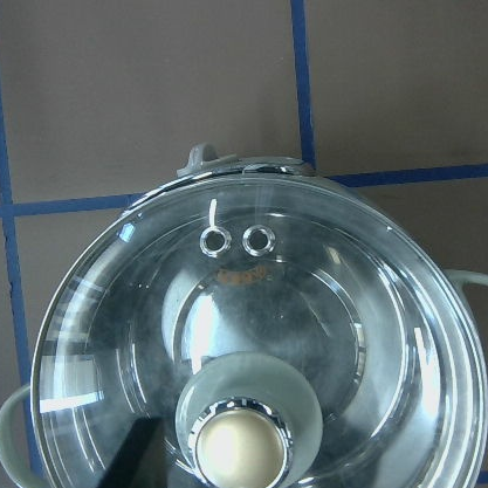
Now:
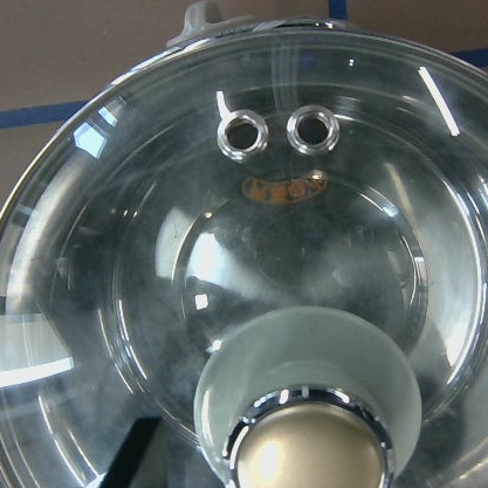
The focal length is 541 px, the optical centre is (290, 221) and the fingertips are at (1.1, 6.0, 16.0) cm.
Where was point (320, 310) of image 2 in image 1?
[259, 355]
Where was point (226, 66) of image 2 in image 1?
[208, 197]
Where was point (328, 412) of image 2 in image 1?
[257, 416]
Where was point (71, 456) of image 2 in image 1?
[96, 467]
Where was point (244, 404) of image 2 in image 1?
[206, 406]
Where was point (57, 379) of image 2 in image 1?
[88, 408]
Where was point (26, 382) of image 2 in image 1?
[67, 408]
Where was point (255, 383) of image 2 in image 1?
[214, 395]
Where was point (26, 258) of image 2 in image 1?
[73, 312]
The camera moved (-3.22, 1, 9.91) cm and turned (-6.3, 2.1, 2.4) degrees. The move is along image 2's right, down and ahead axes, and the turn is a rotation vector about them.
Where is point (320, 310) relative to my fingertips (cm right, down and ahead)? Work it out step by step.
Same point in image 1: (259, 355)
Lens distortion: small
Without the rotation = (259, 355) rotated by (6.3, -2.1, -2.4) degrees = (244, 295)
Disparity in x = 244 - 320 = -76 px
Pixels from centre = 244 - 290 = -46 px
Depth = (focal length * move right - pixels from centre * move ahead) / disparity = (541 * (-3.22) - (-46) * 9.91) / (-76) = (-1742.02 - (-455.86)) / (-76) = -1286.16 / (-76) = 16.9 cm
Right of the camera = (x - centre x) * depth / focal length = (320 - 290) * 16.9 / 541 = 0.9 cm
Down from the camera = (y - centre y) * depth / focal length = (310 - 221) * 16.9 / 541 = 2.8 cm
From the fingertips = (right, down, depth) - fingertips = (0.9, 2.8, 16.9) - (1.1, 6.0, 16.0) = (-0.2, -3.2, 0.9) cm
Between the fingers? no
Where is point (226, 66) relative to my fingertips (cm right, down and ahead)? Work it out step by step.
Same point in image 1: (208, 197)
Lens distortion: small
Without the rotation = (208, 197) rotated by (6.3, -2.1, -2.4) degrees = (184, 140)
Disparity in y = 140 - 66 = 74 px
Pixels from centre = 140 - 221 = -81 px
Depth = (focal length * move down - pixels from centre * move ahead) / disparity = (541 * 1 - (-81) * 9.91) / 74 = (541 - (-802.71)) / 74 = 1343.71 / 74 = 18.2 cm
Right of the camera = (x - centre x) * depth / focal length = (226 - 290) * 18.2 / 541 = -2.2 cm
Down from the camera = (y - centre y) * depth / focal length = (66 - 221) * 18.2 / 541 = -5.2 cm
From the fingertips = (right, down, depth) - fingertips = (-2.2, -5.2, 18.2) - (1.1, 6.0, 16.0) = (-3.3, -11.2, 2.2) cm
Between the fingers? no
